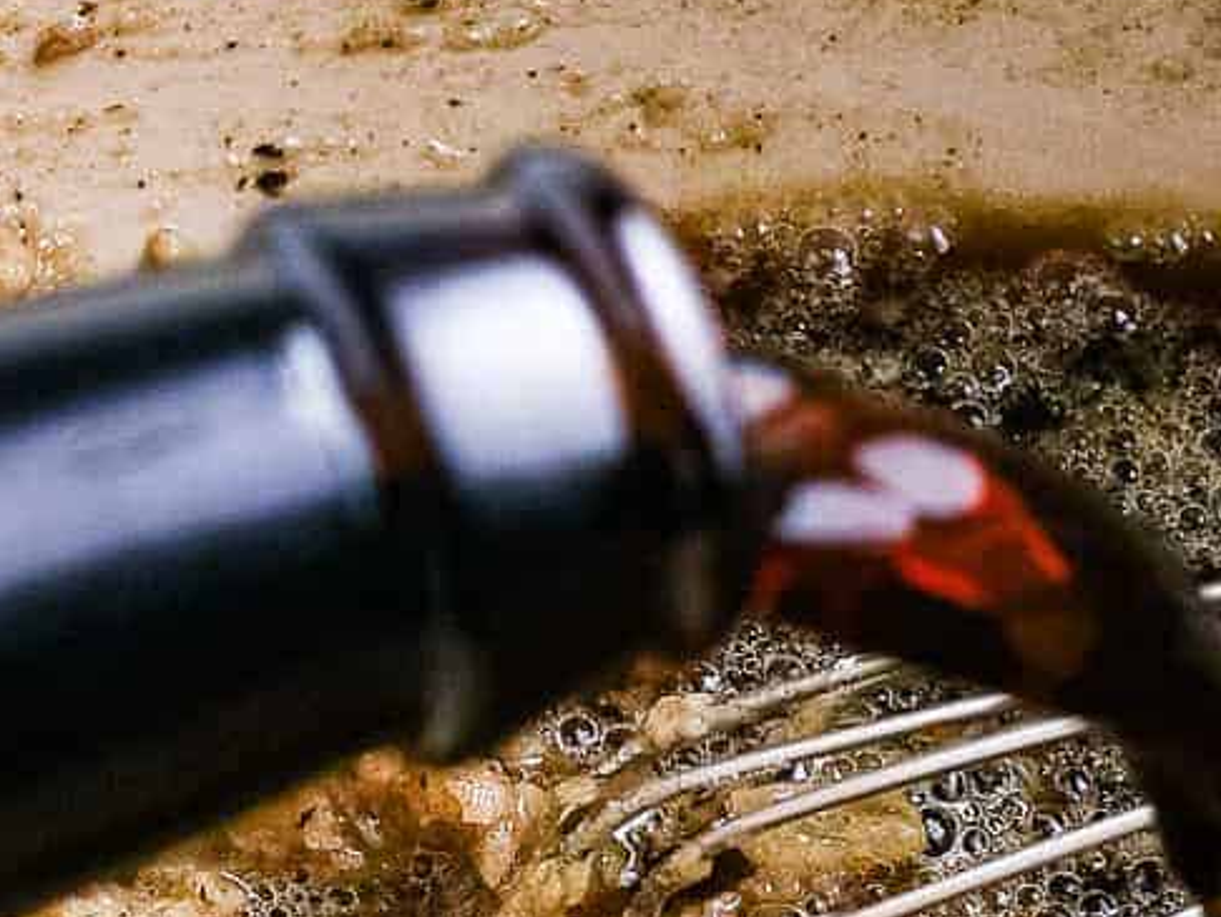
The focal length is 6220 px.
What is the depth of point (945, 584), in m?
0.37
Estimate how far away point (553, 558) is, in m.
0.34
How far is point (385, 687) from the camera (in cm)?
33.8
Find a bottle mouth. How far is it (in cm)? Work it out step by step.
Position in the image: (541, 428)
Endpoints: (473, 192), (609, 672)
Span in the image = sqrt((609 - 473)^2 + (672 - 192)^2) = 499 px
True span: about 2.7 cm
Distance from the camera = focal length * true span / span in the image = 6220 * 2.7 / 499 = 33.7 cm
